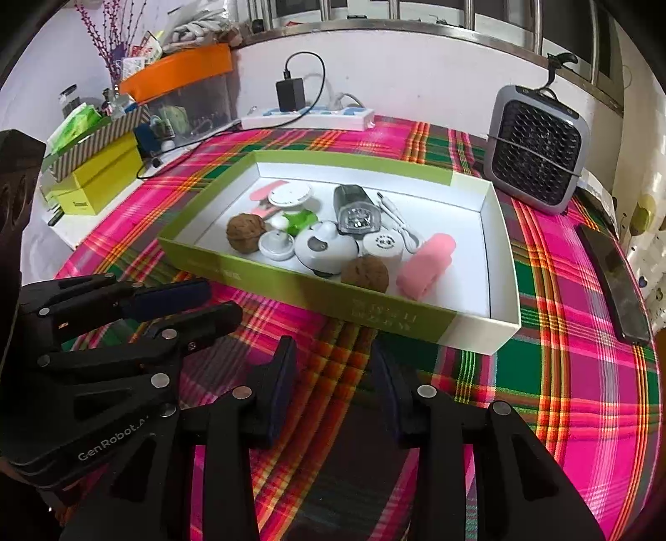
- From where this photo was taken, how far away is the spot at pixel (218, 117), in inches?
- 18.8 inches
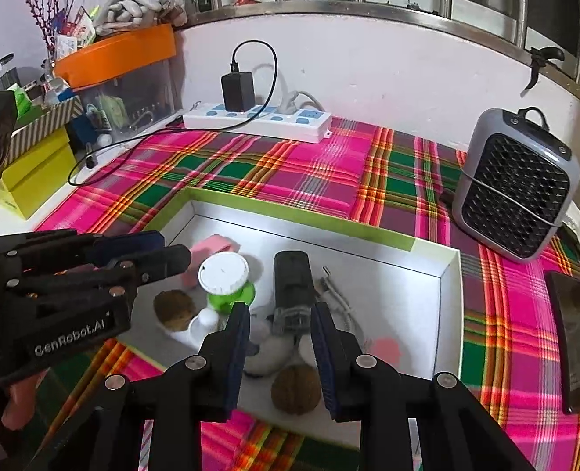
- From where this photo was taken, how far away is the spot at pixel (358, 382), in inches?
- 2.8 inches
